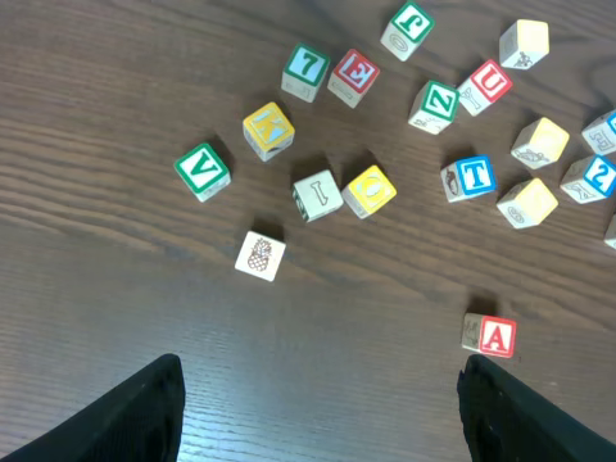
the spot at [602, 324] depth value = 37.2 cm
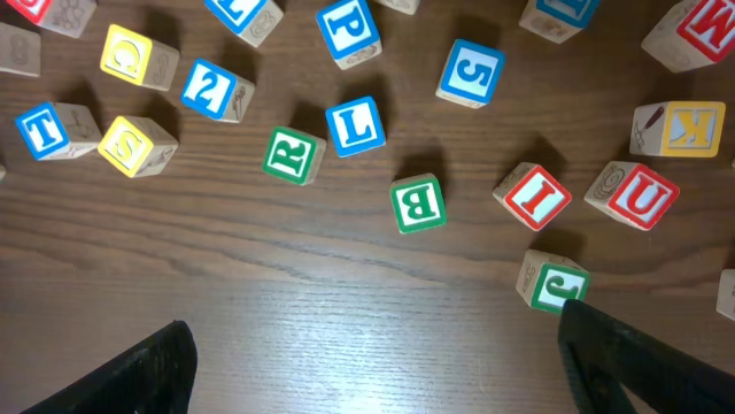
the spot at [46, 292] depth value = 30.0 cm
